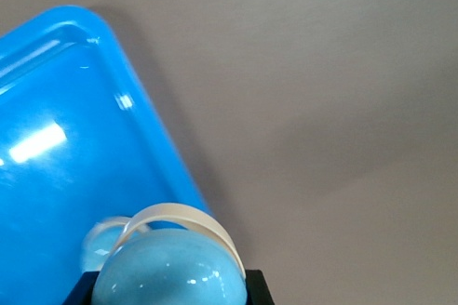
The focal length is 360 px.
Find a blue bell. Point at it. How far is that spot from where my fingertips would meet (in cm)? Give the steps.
Where the fingertips would meet: at (172, 285), depth ≈ 16.4 cm
Blue bell: at (169, 300), depth ≈ 11.2 cm
Forward = object depth - fingertip depth = 11.2 - 16.4 = -5.2 cm
Right of the fingertips ≈ 0.3 cm
Down from the fingertips ≈ -1.4 cm
Distance = √(forward² + right² + down²) = √((-5.2)² + 0.3² + (-1.4)²) = 5.4 cm
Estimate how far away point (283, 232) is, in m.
0.314
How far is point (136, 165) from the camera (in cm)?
30.5
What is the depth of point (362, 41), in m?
0.284
